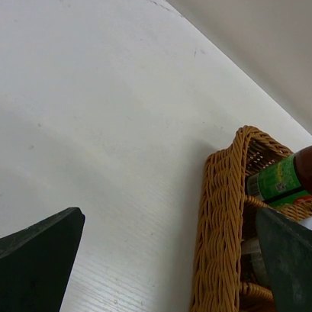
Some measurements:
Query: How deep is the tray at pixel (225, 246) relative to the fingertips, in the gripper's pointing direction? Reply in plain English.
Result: Along the tool axis, the tray at pixel (225, 246) sits beyond the tool tip by 3.8 centimeters.
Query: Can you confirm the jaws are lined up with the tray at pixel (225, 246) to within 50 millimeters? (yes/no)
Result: No.
